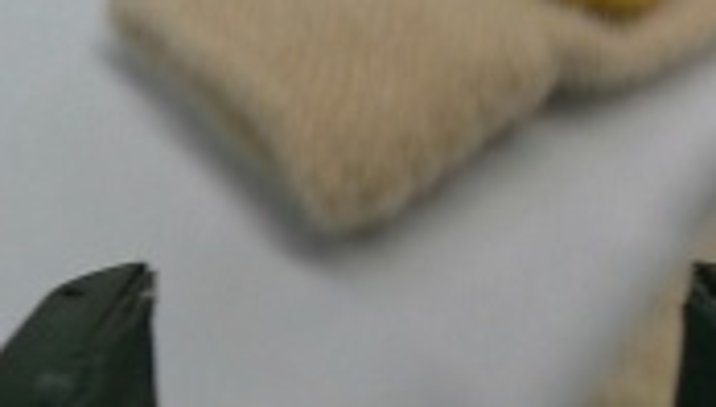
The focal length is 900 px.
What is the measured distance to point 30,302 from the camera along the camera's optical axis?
0.15 m

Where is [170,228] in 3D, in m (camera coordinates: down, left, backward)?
(0.005, 0.034, -0.160)

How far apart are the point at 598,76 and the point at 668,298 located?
5.1 centimetres

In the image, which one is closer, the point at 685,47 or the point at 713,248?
the point at 713,248

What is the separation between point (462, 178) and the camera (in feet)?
0.54

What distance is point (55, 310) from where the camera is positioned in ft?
0.28

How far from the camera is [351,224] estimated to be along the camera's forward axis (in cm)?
14.8

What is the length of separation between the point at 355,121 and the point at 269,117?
0.01 m

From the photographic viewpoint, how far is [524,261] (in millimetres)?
156

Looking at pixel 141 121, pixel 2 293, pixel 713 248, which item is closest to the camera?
pixel 713 248

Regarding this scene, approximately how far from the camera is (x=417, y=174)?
150 mm

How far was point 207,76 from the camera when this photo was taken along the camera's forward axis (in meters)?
0.16

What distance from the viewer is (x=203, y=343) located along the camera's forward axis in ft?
0.48

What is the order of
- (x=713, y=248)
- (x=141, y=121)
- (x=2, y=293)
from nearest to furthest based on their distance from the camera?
(x=713, y=248), (x=2, y=293), (x=141, y=121)

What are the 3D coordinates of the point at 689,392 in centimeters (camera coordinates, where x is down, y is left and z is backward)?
(1.9, -3.4, -9.1)

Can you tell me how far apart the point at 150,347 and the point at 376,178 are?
63 mm

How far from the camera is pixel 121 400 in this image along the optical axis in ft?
0.26

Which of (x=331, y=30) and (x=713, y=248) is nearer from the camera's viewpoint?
(x=713, y=248)

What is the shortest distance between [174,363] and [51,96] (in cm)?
6.5

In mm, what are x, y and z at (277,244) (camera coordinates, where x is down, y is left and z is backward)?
(7, 14, -158)

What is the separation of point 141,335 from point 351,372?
6.3 cm

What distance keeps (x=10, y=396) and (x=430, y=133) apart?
0.305ft
